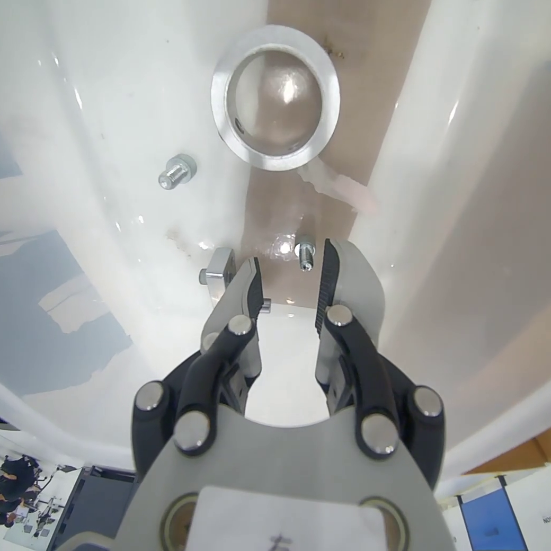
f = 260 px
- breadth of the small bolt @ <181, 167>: 13 millimetres
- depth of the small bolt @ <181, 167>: 120 millimetres
